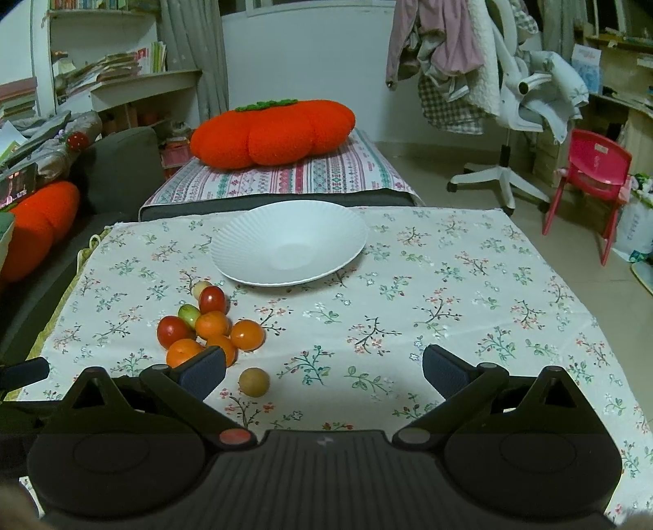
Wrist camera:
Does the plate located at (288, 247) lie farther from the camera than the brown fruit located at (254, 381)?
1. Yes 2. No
1
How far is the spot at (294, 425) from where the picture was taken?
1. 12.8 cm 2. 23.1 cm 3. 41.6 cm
2
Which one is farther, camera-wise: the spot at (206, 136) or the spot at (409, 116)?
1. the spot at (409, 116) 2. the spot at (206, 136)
1
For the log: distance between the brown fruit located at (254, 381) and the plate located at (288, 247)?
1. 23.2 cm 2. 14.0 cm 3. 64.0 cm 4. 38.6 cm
1
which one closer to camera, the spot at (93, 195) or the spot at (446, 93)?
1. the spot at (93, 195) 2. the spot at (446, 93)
1
